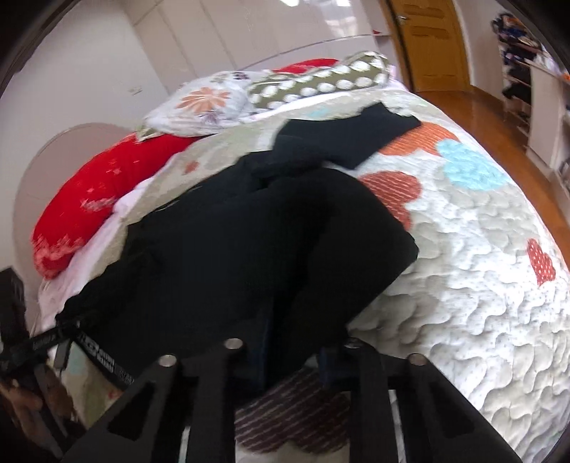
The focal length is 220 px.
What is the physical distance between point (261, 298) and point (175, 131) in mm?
705

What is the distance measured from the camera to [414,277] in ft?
0.409

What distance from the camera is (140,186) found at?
0.569 meters

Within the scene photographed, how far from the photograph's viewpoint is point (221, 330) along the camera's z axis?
138 millimetres

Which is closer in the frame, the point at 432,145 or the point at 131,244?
the point at 432,145

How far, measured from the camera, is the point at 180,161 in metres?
0.518

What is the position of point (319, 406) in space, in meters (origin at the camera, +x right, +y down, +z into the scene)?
(0.016, 0.089, 0.097)

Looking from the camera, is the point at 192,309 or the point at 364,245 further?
the point at 192,309

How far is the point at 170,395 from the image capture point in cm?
5.0

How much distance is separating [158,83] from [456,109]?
9.808ft

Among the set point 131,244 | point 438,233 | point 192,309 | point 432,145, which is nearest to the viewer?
point 438,233

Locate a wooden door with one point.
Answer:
[427,38]

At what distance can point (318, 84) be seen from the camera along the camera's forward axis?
45.7cm

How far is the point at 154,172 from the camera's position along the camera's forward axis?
0.643 meters

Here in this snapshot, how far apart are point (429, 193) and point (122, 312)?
330 mm

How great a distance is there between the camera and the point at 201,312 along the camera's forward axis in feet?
0.499

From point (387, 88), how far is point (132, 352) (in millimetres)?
691

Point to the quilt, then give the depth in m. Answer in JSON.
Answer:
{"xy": [463, 285], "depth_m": 0.106}

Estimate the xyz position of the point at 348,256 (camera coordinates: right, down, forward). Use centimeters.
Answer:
(3.4, 0.7, 12.5)
